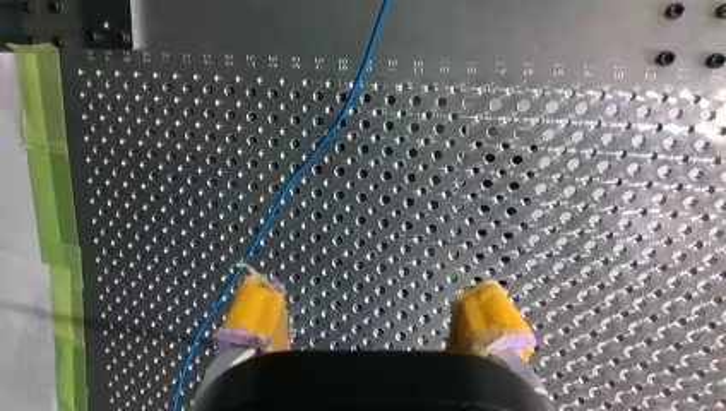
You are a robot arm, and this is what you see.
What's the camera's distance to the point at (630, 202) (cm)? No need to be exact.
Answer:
37cm
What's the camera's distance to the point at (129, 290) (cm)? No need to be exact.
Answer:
52cm
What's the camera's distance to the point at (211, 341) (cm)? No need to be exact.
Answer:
51cm
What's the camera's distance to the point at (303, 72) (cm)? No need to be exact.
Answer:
42cm
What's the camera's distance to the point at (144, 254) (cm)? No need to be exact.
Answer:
50cm
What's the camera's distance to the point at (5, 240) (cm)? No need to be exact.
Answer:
55cm
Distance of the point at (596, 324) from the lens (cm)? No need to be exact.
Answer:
40cm
